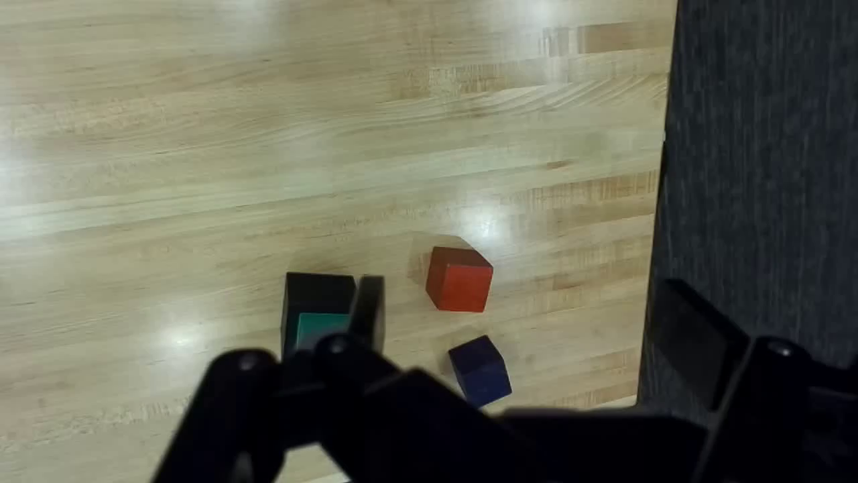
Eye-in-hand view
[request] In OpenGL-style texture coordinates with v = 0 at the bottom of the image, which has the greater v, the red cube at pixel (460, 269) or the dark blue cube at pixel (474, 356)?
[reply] The red cube.
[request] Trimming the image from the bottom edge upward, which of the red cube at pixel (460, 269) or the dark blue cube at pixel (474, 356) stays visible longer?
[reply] The red cube.
